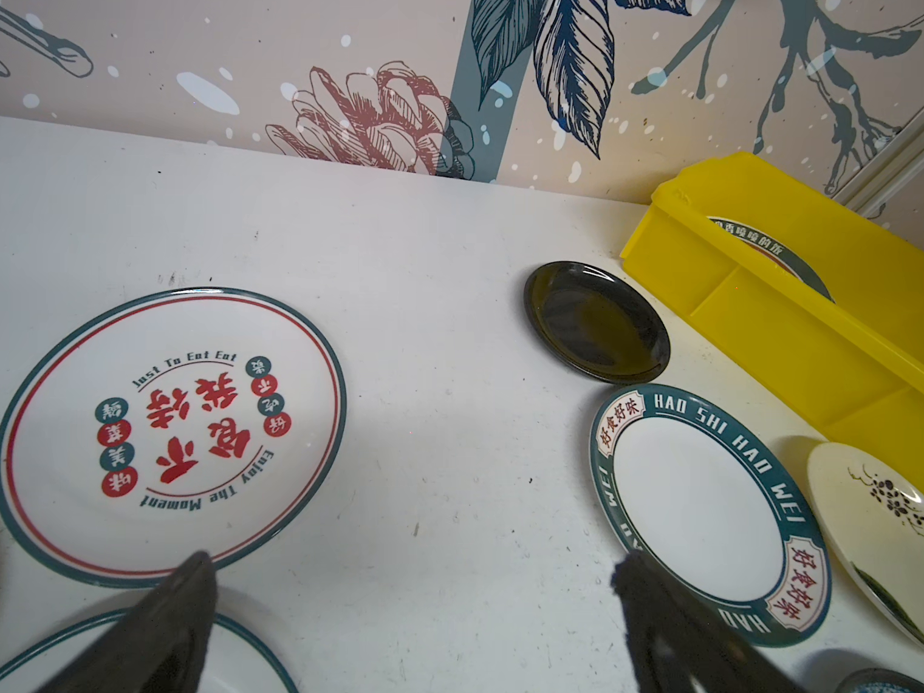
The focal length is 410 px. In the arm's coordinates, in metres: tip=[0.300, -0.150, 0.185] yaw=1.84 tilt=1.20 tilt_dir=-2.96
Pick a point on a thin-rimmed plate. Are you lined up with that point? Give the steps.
Thin-rimmed plate: at (168, 442)
Spot straight below the gripper: (345, 660)
Offset right in the image ≈ -0.126 m
Offset up in the image ≈ 0.107 m
Image right, in the arm's axes = (cos(yaw), sin(yaw)) = (cos(1.84), sin(1.84)) = (-0.266, 0.964)
Image up, in the arm's axes = (-sin(yaw), cos(yaw)) = (-0.964, -0.266)
Move = offset right × image right + offset up × image up = -0.126 × (-0.266, 0.964) + 0.107 × (-0.964, -0.266) = (-0.070, -0.150) m
Goal = tip + move = (0.300, -0.150) + (-0.070, -0.150) = (0.230, -0.300) m
Length of the move = √((-0.070)² + (-0.150)²) = 0.166 m
Lined up (within 0.02 m)? 0.166 ≥ 0.02, so no
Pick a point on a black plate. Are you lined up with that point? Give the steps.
Black plate: at (593, 318)
Spot straight below the gripper: (345, 660)
Offset right in the image ≈ 0.227 m
Offset up in the image ≈ 0.265 m
Image right, in the arm's axes = (cos(yaw), sin(yaw)) = (cos(1.84), sin(1.84)) = (-0.266, 0.964)
Image up, in the arm's axes = (-sin(yaw), cos(yaw)) = (-0.964, -0.266)
Move = offset right × image right + offset up × image up = 0.227 × (-0.266, 0.964) + 0.265 × (-0.964, -0.266) = (-0.316, 0.148) m
Goal = tip + move = (0.300, -0.150) + (-0.316, 0.148) = (-0.016, -0.002) m
Length of the move = √((-0.316)² + 0.148²) = 0.349 m
Lined up (within 0.02 m)? 0.349 ≥ 0.02, so no
